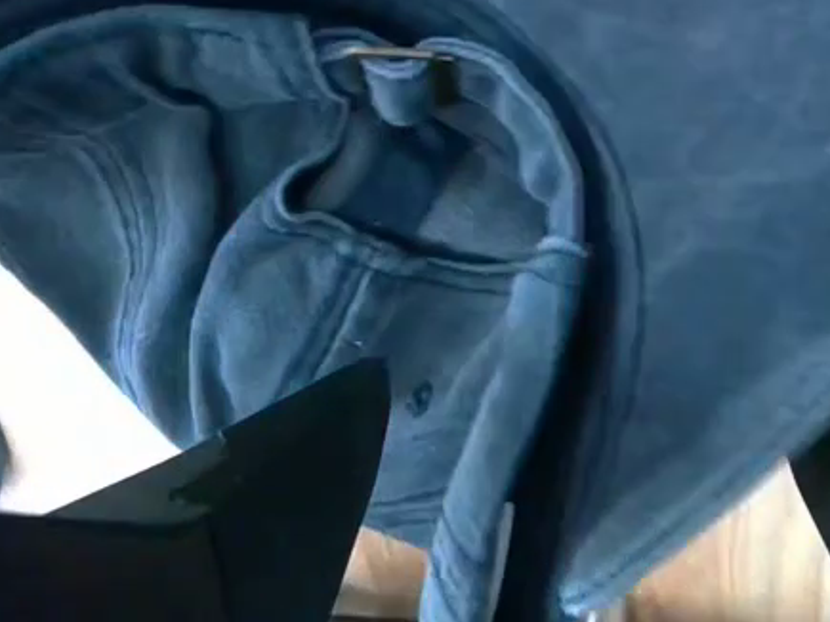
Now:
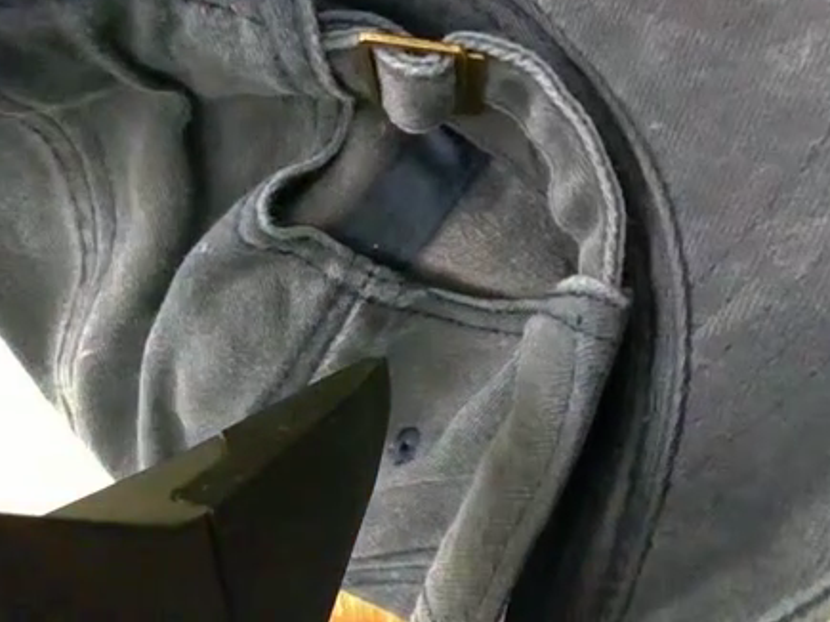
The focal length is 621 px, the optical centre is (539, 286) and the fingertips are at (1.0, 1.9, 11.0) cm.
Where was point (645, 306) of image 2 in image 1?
[605, 255]
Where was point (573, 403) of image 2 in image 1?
[551, 345]
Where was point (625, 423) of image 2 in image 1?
[595, 355]
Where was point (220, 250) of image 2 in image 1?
[247, 237]
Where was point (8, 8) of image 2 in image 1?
[60, 53]
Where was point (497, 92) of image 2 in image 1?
[468, 86]
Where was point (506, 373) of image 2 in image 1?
[499, 326]
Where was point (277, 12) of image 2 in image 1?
[278, 35]
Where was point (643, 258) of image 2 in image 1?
[601, 216]
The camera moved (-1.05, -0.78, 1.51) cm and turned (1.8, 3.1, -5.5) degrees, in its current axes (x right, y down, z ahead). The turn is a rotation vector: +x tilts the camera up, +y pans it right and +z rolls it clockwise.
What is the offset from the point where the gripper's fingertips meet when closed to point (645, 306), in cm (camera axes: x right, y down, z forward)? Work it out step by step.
Match in image 1: (605, 255)
Lens distortion: small
Corrected for the turn = (605, 255) rotated by (-1.8, -3.1, 5.5) degrees = (573, 279)
Disparity in x = 573 − 645 = -72 px
Pixels from centre = 573 − 539 = 34 px
Depth = (focal length × move right − pixels from centre × move ahead) ÷ disparity = (621 × (-1.05) − 34 × 1.51) ÷ (-72) = (-652.05 − 51.34) ÷ (-72) = -703.39 ÷ (-72) = 9.8 cm
Right of the camera = (x − centre x) × depth ÷ focal length = (645 − 539) × 9.8 ÷ 621 = 1.7 cm
Down from the camera = (y − centre y) × depth ÷ focal length = (306 − 286) × 9.8 ÷ 621 = 0.3 cm
Offset = (right, down, depth) − fingertips = (1.7, 0.3, 9.8) − (1.0, 1.9, 11.0) = (0.7, -1.6, -1.2) cm
Between the fingers? no
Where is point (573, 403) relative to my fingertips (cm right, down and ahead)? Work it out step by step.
Match in image 1: (551, 345)
Lens distortion: small
Corrected for the turn = (551, 345) rotated by (-1.8, -3.1, 5.5) degrees = (511, 364)
Disparity in x = 511 − 573 = -62 px
Pixels from centre = 511 − 539 = -28 px
Depth = (focal length × move right − pixels from centre × move ahead) ÷ disparity = (621 × (-1.05) − (-28) × 1.51) ÷ (-62) = (-652.05 − (-42.28)) ÷ (-62) = -609.77 ÷ (-62) = 9.8 cm
Right of the camera = (x − centre x) × depth ÷ focal length = (573 − 539) × 9.8 ÷ 621 = 0.5 cm
Down from the camera = (y − centre y) × depth ÷ focal length = (403 − 286) × 9.8 ÷ 621 = 1.8 cm
Offset = (right, down, depth) − fingertips = (0.5, 1.8, 9.8) − (1.0, 1.9, 11.0) = (-0.5, -0.1, -1.2) cm
Between the fingers? yes
